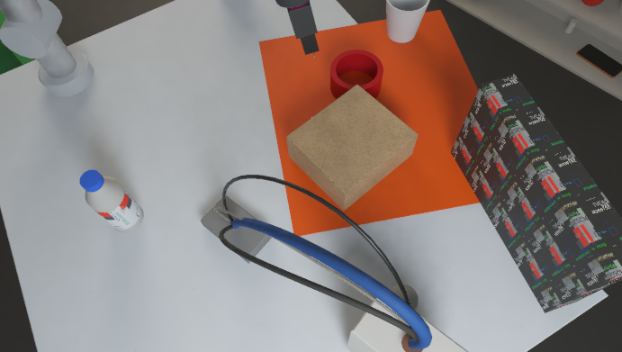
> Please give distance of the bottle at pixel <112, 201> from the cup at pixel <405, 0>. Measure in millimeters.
I'd say 662 mm.
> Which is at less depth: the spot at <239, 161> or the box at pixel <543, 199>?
The box at pixel <543, 199> is nearer.
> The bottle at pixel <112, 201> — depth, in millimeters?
About 665 mm from the camera.
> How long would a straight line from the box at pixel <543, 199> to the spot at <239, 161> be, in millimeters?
About 477 mm.
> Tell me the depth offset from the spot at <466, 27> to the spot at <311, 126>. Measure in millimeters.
My estimate is -1125 mm.
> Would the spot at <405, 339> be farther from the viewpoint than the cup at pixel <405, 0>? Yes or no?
No
